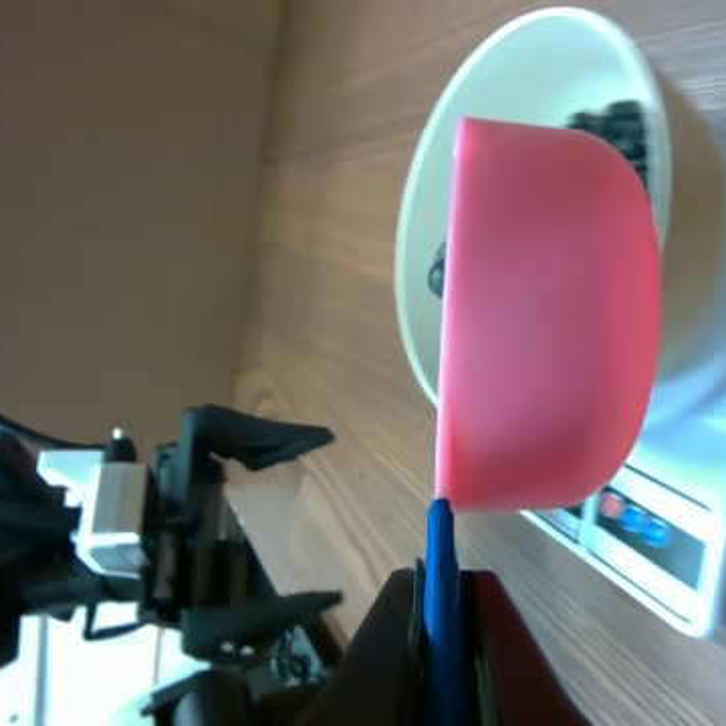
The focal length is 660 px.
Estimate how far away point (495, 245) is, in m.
0.11
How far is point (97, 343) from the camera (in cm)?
90.8
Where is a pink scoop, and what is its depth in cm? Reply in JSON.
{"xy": [551, 301], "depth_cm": 10.8}
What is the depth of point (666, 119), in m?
0.20
